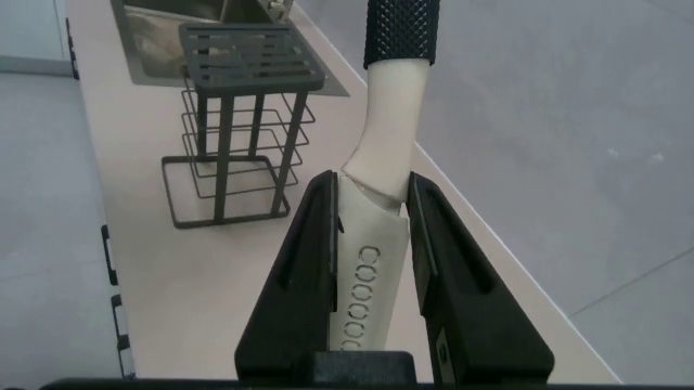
Seen from the camera, the point at (672, 222) lies at a depth of 46.4 centimetres.
The vector from the point at (169, 148) to the point at (672, 222) has a length of 71.8 centimetres.
The camera sees the point at (478, 76) at a depth of 65.4 centimetres.
The point at (169, 148) is farther from the camera than the point at (156, 362) by 19.6 centimetres.
Comparing the point at (579, 171) with the point at (666, 150), the nearer to the camera is the point at (666, 150).
Relative to the camera, the point at (227, 38) sits at a depth of 38.9 centimetres.
